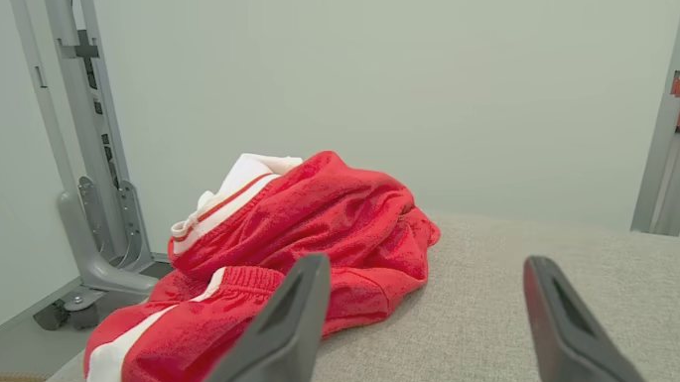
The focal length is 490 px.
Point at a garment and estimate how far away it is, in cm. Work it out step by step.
Position in the image: (289, 208)
Opposite edges: (85, 362), (405, 187)
Size in the image = √((405 - 85)² + (362 - 187)²) = 365 px
Actual size ≈ 25.0 cm
Distance from the camera = focal length · actual size / size in the image = 490 · 25.0 / 365 = 33.6 cm
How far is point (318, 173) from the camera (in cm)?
34.7
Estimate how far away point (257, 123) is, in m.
0.88
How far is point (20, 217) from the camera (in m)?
0.79
